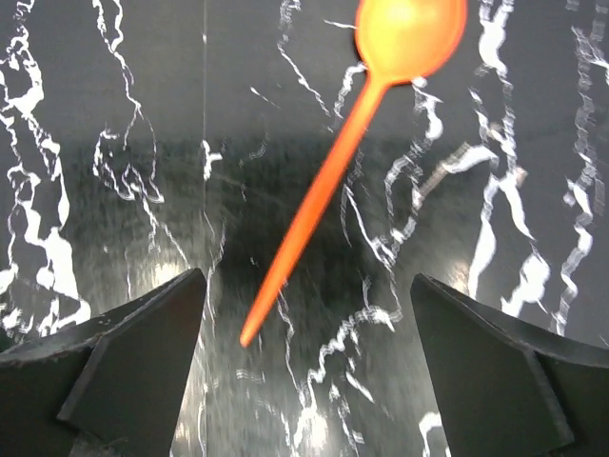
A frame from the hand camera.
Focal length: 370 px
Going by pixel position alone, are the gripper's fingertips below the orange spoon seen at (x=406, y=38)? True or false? True
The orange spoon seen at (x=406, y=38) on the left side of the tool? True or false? False
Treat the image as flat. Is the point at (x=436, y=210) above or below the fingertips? Above
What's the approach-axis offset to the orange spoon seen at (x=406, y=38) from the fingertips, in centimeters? 8 cm
